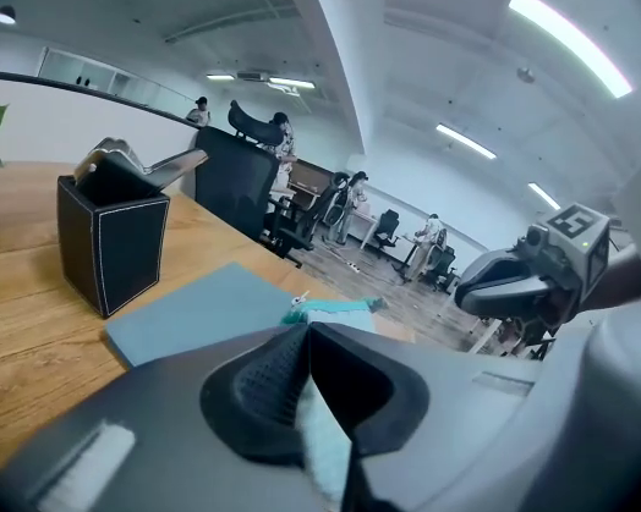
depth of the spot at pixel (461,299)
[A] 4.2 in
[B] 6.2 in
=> [B] 6.2 in
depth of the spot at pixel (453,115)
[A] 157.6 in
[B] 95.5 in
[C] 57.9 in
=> [B] 95.5 in
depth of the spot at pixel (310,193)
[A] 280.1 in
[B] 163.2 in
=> [B] 163.2 in
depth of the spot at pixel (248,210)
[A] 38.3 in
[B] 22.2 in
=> [A] 38.3 in
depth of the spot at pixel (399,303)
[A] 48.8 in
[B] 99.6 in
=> [B] 99.6 in
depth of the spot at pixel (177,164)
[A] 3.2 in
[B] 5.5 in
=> [B] 5.5 in
